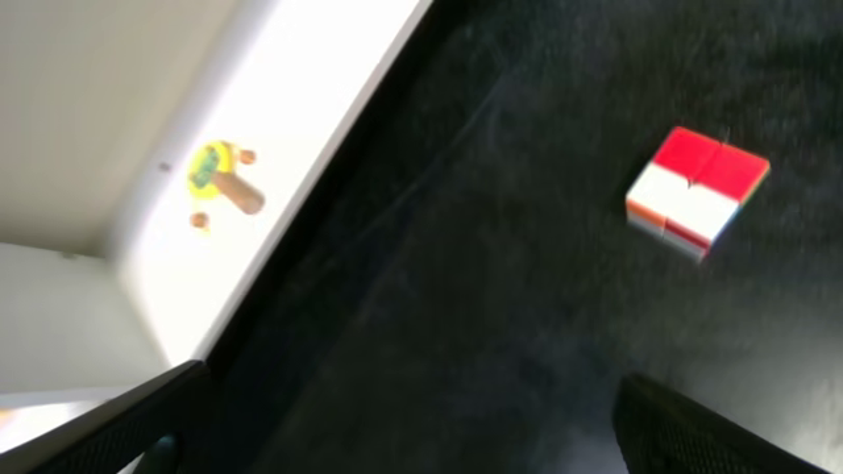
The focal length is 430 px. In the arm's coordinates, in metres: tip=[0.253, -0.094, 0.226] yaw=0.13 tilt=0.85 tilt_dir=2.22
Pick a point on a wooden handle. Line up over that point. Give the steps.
Wooden handle: pixel (235, 188)
Where the gripper would land: (582, 353)
Error right in the picture ≈ -0.247 m
Error up in the picture ≈ 0.120 m
Picture right, in the arm's axes = (cos(yaw), sin(yaw)) = (cos(0.13), sin(0.13)) = (0.992, 0.130)
Picture up, in the arm's axes = (-sin(yaw), cos(yaw)) = (-0.130, 0.992)
Move = error right * picture right + error up * picture up = -0.247 * (0.992, 0.130) + 0.120 * (-0.130, 0.992) = (-0.261, 0.087) m
New position = tip + move = (0.253, -0.094) + (-0.261, 0.087) = (-0.008, -0.007) m
Distance to move = sqrt((-0.261)^2 + 0.087^2) = 0.275 m
Lined up to begin with (within 0.02 m)? 0.275 >= 0.02, so no
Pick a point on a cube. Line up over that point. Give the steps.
Cube: pixel (701, 178)
Where the gripper would land: (582, 353)
Error right in the picture ≈ 0.073 m
Error up in the picture ≈ 0.095 m
Picture right, in the arm's axes = (cos(yaw), sin(yaw)) = (cos(0.13), sin(0.13)) = (0.992, 0.130)
Picture up, in the arm's axes = (-sin(yaw), cos(yaw)) = (-0.130, 0.992)
Move = error right * picture right + error up * picture up = 0.073 * (0.992, 0.130) + 0.095 * (-0.130, 0.992) = (0.060, 0.104) m
New position = tip + move = (0.253, -0.094) + (0.060, 0.104) = (0.313, 0.010) m
Distance to move = sqrt(0.060^2 + 0.104^2) = 0.120 m
Lined up to begin with (within 0.02 m)? 0.120 >= 0.02, so no
